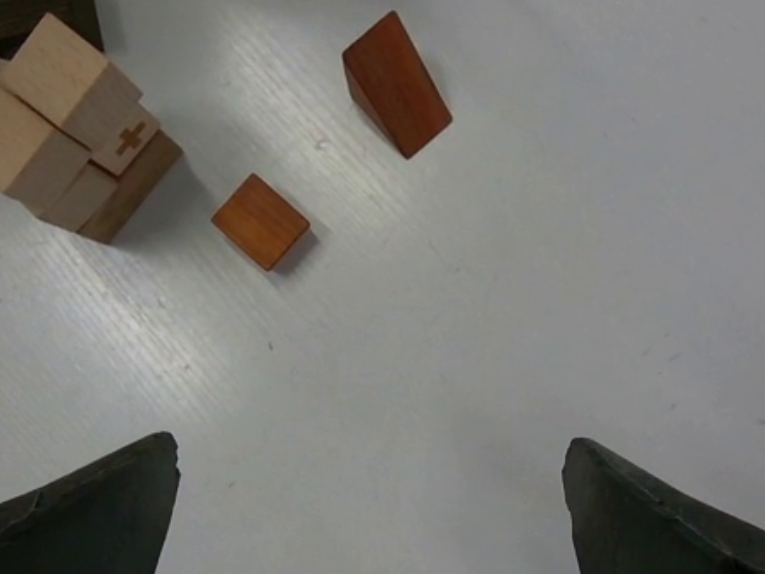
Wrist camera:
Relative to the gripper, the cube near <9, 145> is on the left.
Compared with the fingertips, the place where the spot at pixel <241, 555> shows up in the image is lower.
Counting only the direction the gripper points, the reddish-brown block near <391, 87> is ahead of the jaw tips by 8.0 inches.
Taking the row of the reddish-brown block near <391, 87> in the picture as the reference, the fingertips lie below it.
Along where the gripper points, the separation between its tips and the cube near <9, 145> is 5.1 inches.
